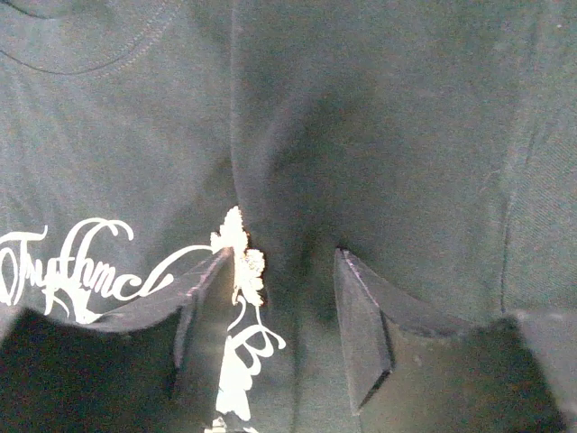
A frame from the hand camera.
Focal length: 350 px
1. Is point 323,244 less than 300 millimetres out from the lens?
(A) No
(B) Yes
(B)
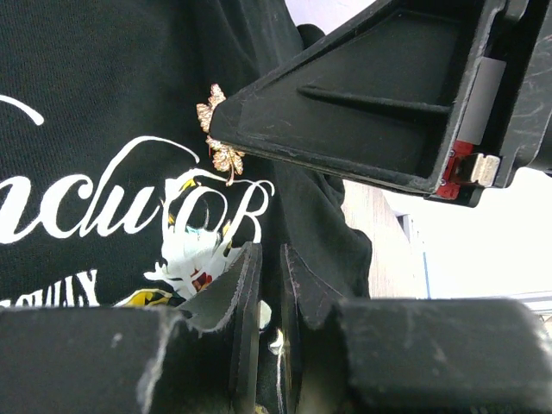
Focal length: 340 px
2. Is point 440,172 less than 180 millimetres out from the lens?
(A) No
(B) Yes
(B)
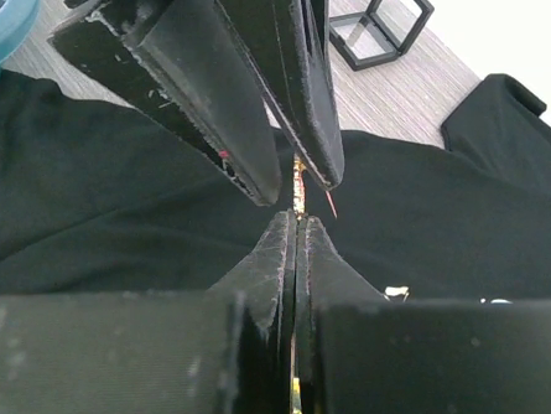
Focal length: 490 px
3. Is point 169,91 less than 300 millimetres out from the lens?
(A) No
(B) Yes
(B)
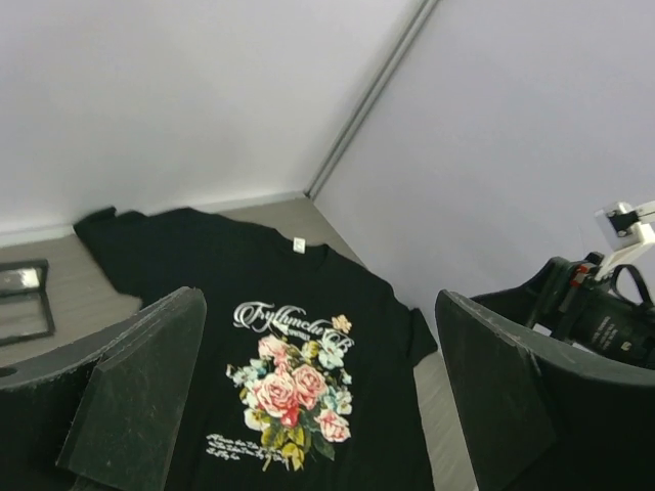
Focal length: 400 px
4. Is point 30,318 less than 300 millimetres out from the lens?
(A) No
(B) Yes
(A)
